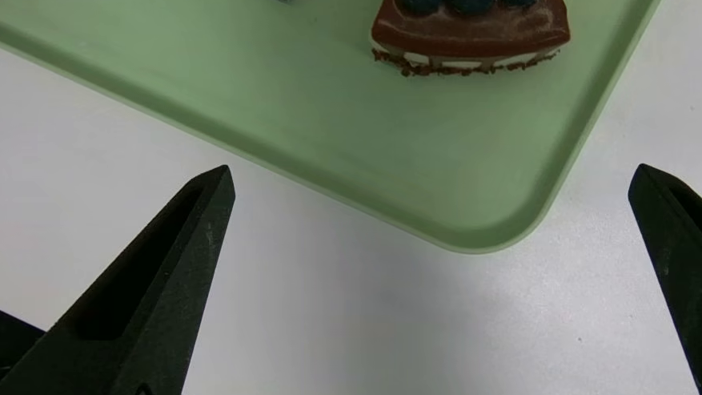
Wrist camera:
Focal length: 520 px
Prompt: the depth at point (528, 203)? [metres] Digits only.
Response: 0.229

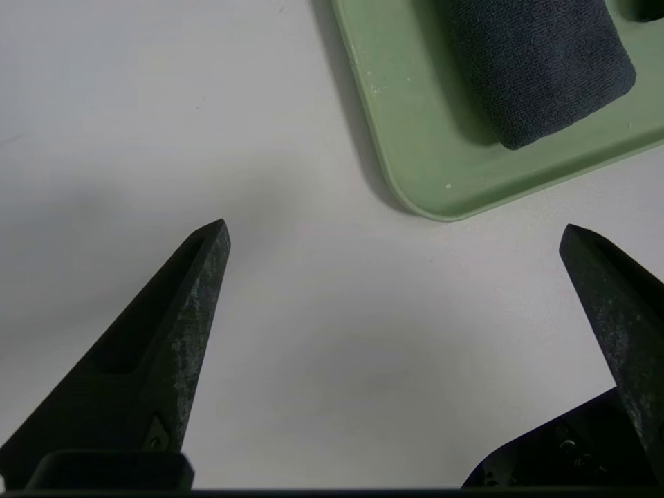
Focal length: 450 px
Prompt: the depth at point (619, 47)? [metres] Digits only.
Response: 0.198

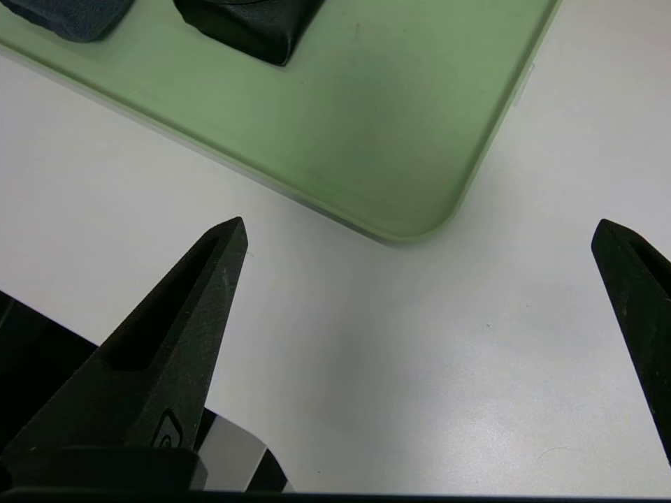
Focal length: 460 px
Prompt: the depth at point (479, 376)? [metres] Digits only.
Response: 0.261

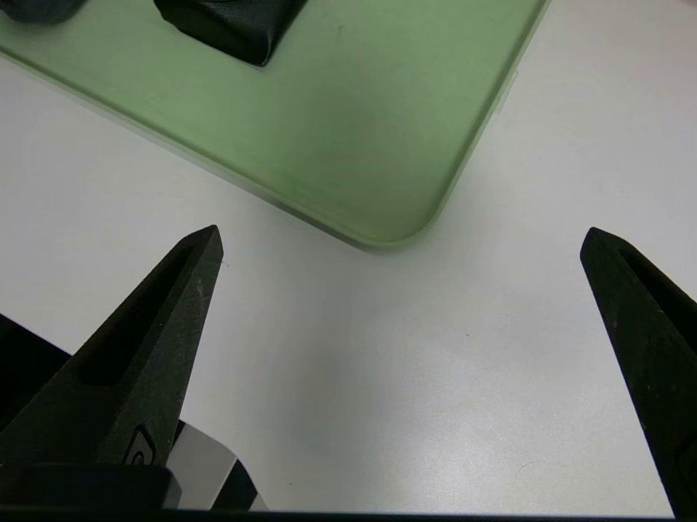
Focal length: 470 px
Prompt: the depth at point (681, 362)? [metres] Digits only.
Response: 0.077

